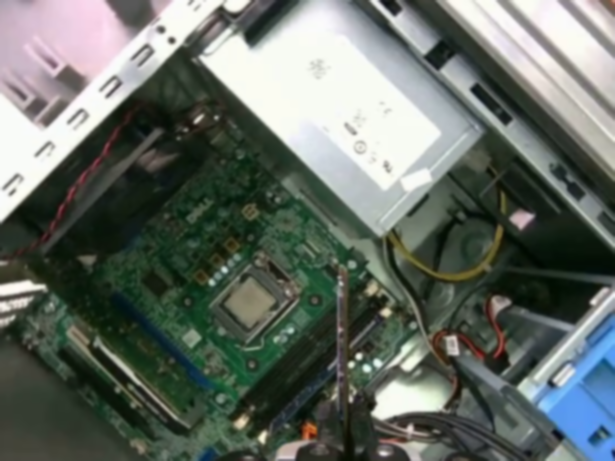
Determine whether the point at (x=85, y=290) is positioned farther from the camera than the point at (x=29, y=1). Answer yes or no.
no
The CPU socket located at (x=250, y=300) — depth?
14.3 in
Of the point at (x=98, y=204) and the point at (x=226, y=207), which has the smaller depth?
the point at (x=98, y=204)
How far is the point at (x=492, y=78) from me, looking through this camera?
8.7 in
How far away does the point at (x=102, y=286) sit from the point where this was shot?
14.3 in
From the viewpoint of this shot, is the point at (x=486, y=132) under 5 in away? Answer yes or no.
no
